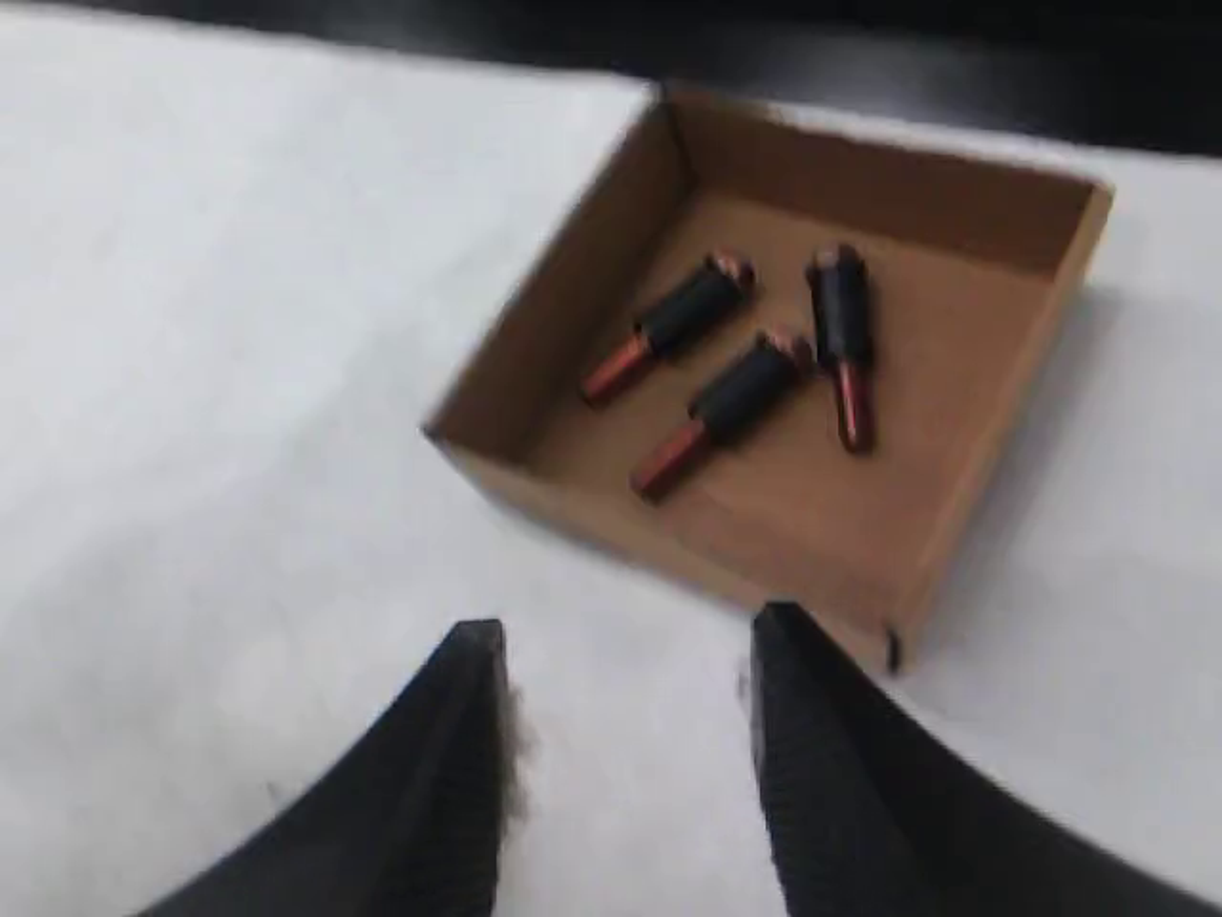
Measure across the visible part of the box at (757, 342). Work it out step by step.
Actual span ≈ 18.2 cm
Opposite edges: (654, 572), (851, 135)
Span in the image = sqrt((851 - 654)^2 + (572 - 135)^2) = 479 px
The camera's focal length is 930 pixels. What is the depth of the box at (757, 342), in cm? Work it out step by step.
Distance from the camera = focal length * actual span / span in the image = 930 * 18.2 / 479 = 35.3 cm
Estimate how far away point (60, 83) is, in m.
0.81
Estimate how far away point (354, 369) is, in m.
0.48
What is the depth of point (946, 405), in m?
0.34
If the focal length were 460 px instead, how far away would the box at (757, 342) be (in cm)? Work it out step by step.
Distance from the camera = focal length * actual span / span in the image = 460 * 18.2 / 479 = 17.5 cm
